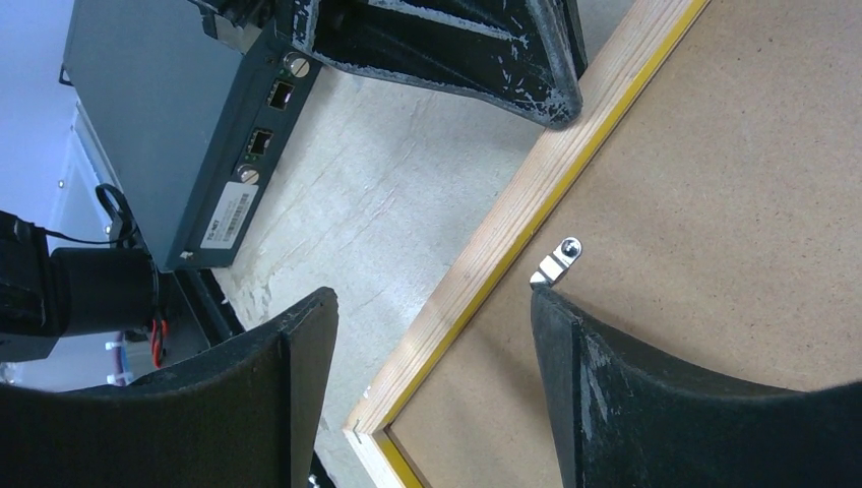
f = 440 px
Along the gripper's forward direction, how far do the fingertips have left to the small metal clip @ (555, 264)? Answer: 0.3 in
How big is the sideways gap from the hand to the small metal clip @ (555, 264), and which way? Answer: 1.6 in right
